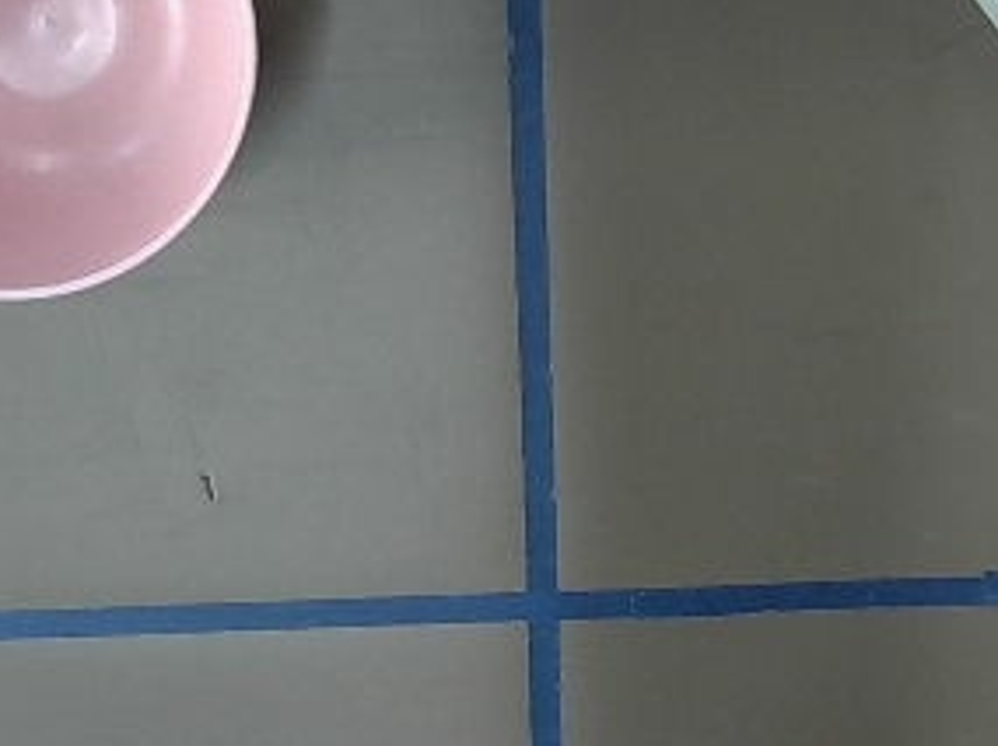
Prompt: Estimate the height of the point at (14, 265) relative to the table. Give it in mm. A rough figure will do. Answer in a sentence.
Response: Its height is 50 millimeters.

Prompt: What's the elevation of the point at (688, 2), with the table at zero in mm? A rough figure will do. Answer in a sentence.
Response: It's 0 millimeters up.

